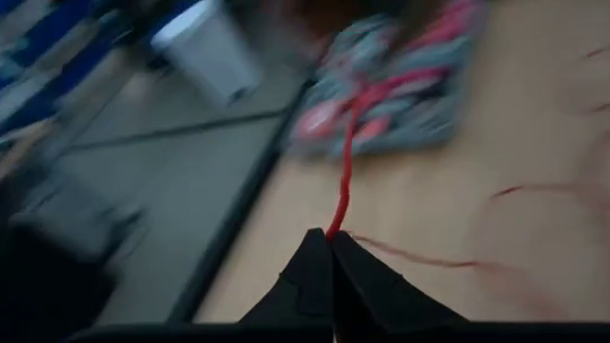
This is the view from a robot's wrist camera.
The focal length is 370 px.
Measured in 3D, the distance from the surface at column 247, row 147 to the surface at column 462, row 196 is 75.3 inches.
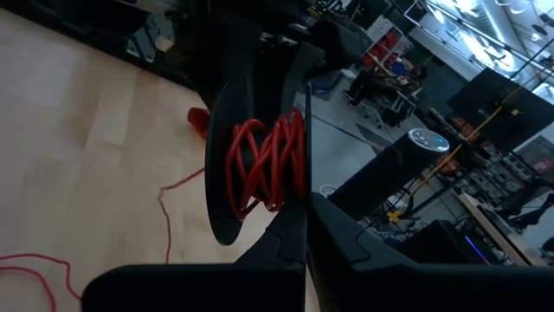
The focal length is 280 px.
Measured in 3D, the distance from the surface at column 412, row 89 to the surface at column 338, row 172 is 104.6 inches.
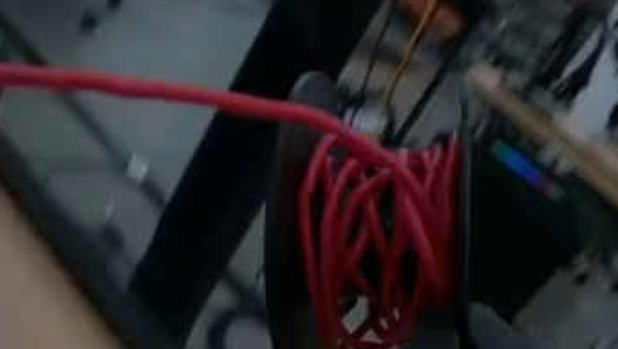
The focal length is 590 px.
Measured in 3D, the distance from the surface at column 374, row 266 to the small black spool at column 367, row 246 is 0.2 inches.
